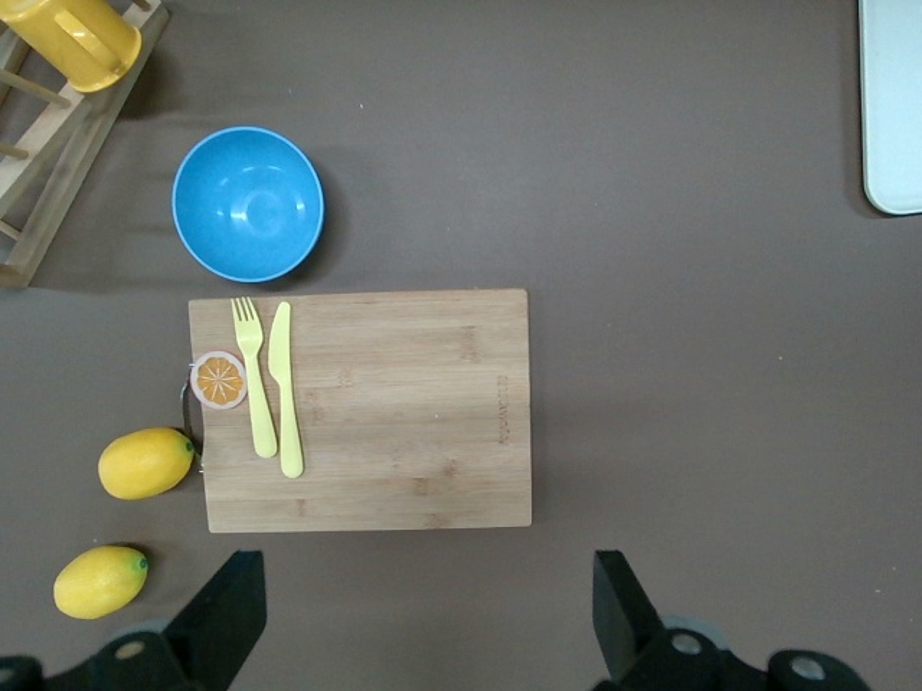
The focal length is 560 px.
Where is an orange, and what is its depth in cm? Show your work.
Position in the image: (219, 375)
Endpoints: (218, 351), (218, 409)
Apparent size = 409 - 351 = 58 px
True size ~ 5.7 cm
Distance from the camera = focal length * true size / apparent size = 560 * 5.7 / 58 = 55.0 cm
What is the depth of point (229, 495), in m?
0.561
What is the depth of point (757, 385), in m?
0.556
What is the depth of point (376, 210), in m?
0.542
